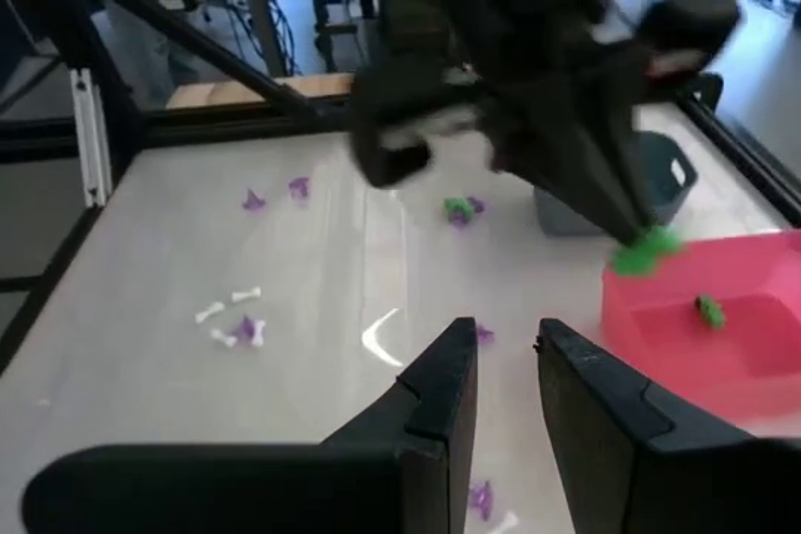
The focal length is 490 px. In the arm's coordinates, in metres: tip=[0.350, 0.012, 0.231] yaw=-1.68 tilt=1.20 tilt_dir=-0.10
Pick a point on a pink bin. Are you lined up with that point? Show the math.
Pink bin: at (772, 334)
Going straight down, the gripper lands: below the picture
Gap right in the picture ≈ 0.228 m
Gap up in the picture ≈ 0.185 m
Picture right, in the arm's axes = (cos(yaw), sin(yaw)) = (cos(-1.68), sin(-1.68)) = (-0.109, -0.994)
Picture up, in the arm's axes = (-sin(yaw), cos(yaw)) = (0.994, -0.109)
Move = gap right × picture right + gap up × picture up = 0.228 × (-0.109, -0.994) + 0.185 × (0.994, -0.109) = (0.159, -0.247) m
Target = tip + move = (0.350, 0.012) + (0.159, -0.247) = (0.509, -0.235) m
Distance to move = √(0.159² + (-0.247)²) = 0.294 m
Lined up (within 0.02 m)? 0.294 ≥ 0.02, so no
